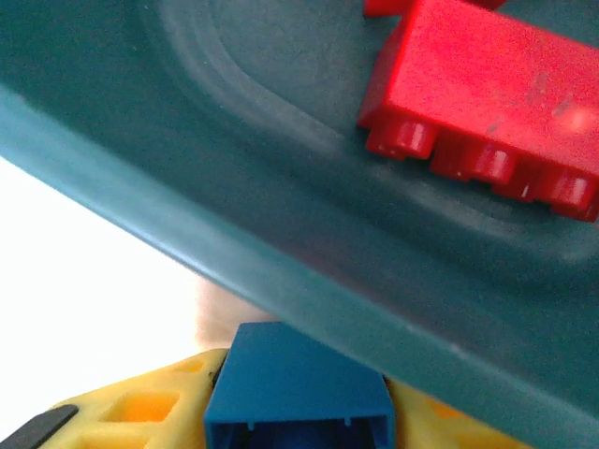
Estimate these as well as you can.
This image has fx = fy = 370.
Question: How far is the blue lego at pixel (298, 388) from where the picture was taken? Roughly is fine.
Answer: The depth is 7 cm.

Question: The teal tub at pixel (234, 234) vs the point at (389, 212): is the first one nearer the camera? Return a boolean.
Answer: true

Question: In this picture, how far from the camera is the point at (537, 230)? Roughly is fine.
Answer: That's 9 cm.

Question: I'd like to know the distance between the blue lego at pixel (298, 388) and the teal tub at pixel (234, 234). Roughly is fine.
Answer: Roughly 4 cm in a straight line.

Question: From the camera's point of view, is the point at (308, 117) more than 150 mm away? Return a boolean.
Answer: false

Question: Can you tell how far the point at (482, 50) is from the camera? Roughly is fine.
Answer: Its depth is about 6 cm.

